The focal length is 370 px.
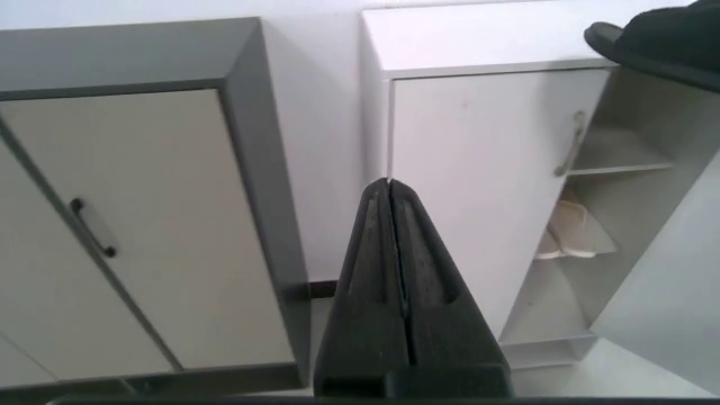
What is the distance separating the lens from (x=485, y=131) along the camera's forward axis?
1.511 feet

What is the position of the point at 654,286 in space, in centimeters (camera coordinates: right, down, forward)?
(55.3, 14.5, 67.6)

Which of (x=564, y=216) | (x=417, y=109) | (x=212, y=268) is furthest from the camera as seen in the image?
(x=564, y=216)

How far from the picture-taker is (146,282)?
60.2cm

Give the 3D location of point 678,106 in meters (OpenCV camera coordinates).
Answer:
(0.515, -0.165, 0.581)

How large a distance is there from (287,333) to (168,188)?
385 millimetres

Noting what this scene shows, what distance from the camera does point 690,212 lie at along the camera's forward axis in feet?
1.902

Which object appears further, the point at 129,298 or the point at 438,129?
the point at 129,298

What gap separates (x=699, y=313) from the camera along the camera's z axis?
0.656 m

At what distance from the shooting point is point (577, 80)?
1.397 ft

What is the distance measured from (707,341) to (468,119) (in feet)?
2.189

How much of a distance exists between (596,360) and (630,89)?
67.0cm

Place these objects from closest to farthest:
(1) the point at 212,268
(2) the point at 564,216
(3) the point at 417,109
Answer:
1. (3) the point at 417,109
2. (1) the point at 212,268
3. (2) the point at 564,216

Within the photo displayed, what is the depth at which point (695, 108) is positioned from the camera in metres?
0.552

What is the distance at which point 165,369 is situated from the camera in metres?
0.780

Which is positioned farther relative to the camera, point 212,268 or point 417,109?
point 212,268

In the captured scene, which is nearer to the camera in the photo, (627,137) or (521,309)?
(627,137)

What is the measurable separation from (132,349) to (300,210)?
17.59 inches

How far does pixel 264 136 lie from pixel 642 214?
2.257 feet

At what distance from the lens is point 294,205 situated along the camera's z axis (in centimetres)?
86.5

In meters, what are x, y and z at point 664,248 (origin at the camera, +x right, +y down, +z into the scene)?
(0.534, 0.069, 0.630)

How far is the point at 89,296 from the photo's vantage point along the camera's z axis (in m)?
0.613

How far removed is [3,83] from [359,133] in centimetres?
53.7
